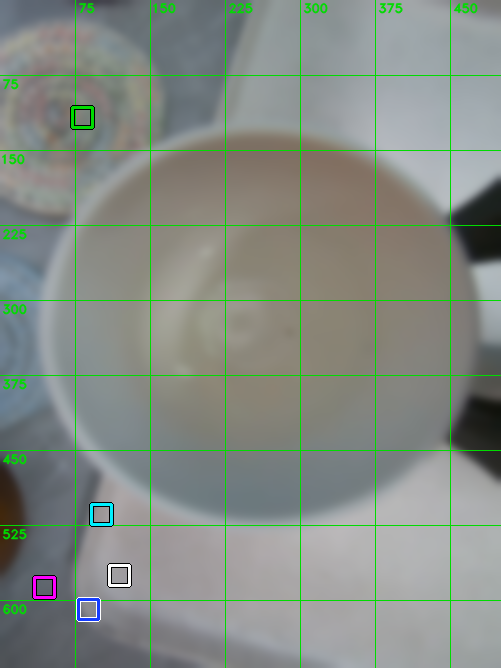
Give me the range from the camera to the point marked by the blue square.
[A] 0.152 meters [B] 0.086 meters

A

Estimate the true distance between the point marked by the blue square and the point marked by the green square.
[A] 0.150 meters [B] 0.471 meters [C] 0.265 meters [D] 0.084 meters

C

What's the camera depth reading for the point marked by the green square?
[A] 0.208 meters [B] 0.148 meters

B

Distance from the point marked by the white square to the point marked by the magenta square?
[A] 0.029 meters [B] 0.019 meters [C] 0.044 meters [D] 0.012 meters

C

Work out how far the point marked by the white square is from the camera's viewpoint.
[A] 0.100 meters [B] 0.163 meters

B

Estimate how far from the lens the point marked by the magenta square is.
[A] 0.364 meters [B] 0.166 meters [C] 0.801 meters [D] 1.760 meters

B

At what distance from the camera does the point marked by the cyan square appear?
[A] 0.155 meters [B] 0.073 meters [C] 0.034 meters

A

